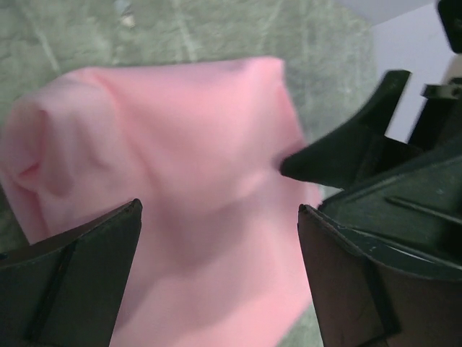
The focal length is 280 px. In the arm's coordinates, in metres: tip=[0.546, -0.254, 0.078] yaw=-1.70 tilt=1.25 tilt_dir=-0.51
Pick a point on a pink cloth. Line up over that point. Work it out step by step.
Pink cloth: at (191, 140)
Going straight down, the gripper lands at: (185, 210)
Gap right in the image ≈ -0.003 m
Gap up in the image ≈ 0.041 m
Image right, in the arm's axes = (cos(yaw), sin(yaw)) = (cos(-1.70), sin(-1.70)) = (-0.129, -0.992)
Image up, in the arm's axes = (-sin(yaw), cos(yaw)) = (0.992, -0.129)
Move = gap right × image right + gap up × image up = -0.003 × (-0.129, -0.992) + 0.041 × (0.992, -0.129) = (0.041, -0.002) m
New position = tip + move = (0.546, -0.254) + (0.041, -0.002) = (0.587, -0.256) m
Distance to move = √(0.041² + (-0.002)²) = 0.041 m
Lined up before moving (within 0.02 m)? 0.041 ≥ 0.02, so no
